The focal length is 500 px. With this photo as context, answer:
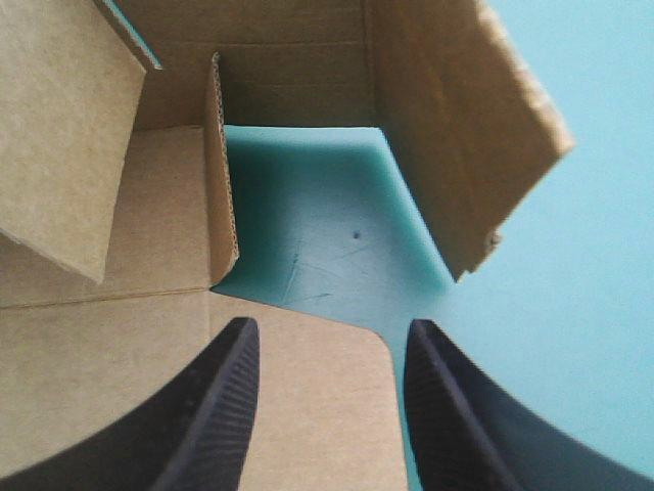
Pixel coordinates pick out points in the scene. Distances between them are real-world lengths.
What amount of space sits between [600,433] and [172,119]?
0.291 meters

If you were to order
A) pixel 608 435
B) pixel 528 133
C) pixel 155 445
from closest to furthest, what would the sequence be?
pixel 155 445
pixel 528 133
pixel 608 435

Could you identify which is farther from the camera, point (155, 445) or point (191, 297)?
point (191, 297)

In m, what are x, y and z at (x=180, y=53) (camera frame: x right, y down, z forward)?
(-0.072, -0.083, 0.251)

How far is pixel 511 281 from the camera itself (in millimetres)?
278

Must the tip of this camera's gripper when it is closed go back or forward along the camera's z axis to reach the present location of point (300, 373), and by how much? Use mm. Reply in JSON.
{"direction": "forward", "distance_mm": 151}

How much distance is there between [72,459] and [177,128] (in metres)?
0.278

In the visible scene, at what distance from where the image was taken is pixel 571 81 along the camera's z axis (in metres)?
0.311

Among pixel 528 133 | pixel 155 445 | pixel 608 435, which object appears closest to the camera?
pixel 155 445

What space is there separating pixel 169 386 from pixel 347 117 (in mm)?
237

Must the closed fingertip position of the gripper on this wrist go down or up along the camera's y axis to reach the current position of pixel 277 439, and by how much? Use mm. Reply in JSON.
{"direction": "down", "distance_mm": 81}

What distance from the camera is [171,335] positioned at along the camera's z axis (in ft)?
0.932

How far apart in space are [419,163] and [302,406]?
0.464 feet

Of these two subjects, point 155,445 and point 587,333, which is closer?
point 155,445

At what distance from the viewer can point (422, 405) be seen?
0.339ft

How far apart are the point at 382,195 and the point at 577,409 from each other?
150mm

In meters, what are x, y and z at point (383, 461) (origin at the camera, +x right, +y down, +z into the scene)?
(0.029, 0.122, 0.258)

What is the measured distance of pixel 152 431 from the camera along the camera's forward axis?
0.073 meters

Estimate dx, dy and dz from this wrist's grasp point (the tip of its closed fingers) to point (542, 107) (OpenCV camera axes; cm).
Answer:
(6.0, -6.4, 2.1)

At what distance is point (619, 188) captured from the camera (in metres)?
0.289

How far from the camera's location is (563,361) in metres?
0.264

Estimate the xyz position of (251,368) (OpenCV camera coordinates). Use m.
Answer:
(-0.016, 0.032, 0.111)

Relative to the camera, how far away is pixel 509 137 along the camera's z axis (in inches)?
6.31

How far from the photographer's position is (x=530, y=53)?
319mm

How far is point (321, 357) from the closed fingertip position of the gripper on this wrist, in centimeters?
15.9

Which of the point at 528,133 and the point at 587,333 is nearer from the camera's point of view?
the point at 528,133

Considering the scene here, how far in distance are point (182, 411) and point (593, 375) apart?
0.808 ft
